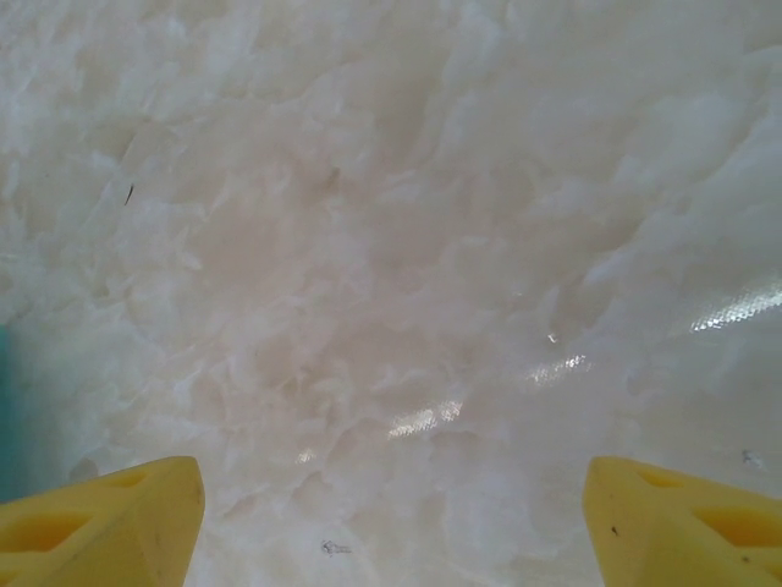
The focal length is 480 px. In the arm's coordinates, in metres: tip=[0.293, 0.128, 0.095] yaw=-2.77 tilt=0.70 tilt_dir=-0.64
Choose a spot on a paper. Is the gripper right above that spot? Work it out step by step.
Paper: pixel (3, 404)
Going straight down, the gripper lands at: (489, 424)
Error right in the picture: about -0.289 m
Error up in the picture: about -0.002 m
Picture right, in the arm's axes = (cos(yaw), sin(yaw)) = (cos(-2.77), sin(-2.77)) = (-0.932, -0.363)
Picture up, in the arm's axes = (-sin(yaw), cos(yaw)) = (0.363, -0.932)
Move = error right * picture right + error up * picture up = -0.289 * (-0.932, -0.363) + (-0.002) * (0.363, -0.932) = (0.269, 0.107) m
Target = tip + move = (0.293, 0.128) + (0.269, 0.107) = (0.562, 0.235) m
Length of the move = sqrt(0.269^2 + 0.107^2) = 0.289 m
Lined up (within 0.02 m)? 0.289 >= 0.02, so no
